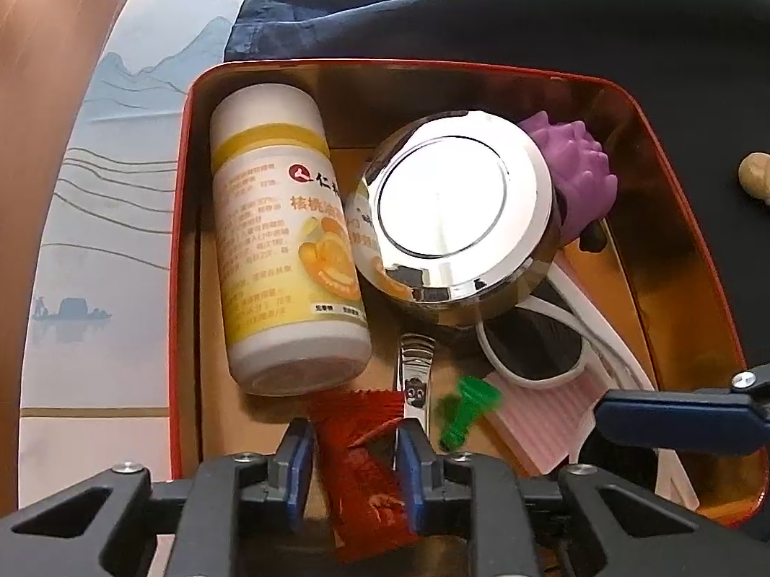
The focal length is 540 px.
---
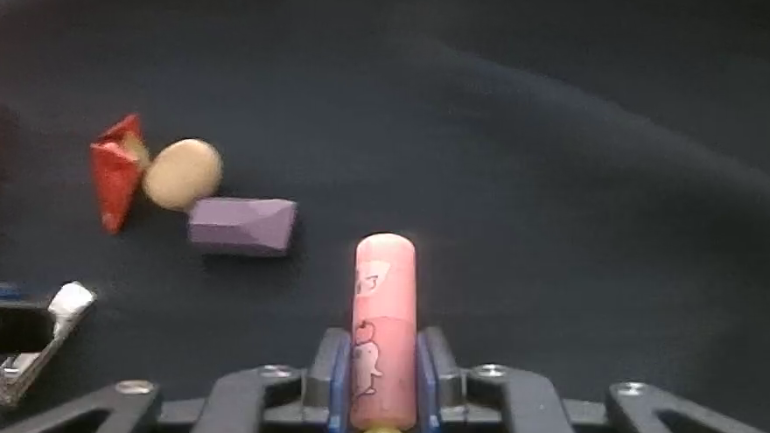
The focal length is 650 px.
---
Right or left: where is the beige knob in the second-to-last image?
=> right
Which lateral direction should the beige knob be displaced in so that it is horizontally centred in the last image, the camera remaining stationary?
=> right
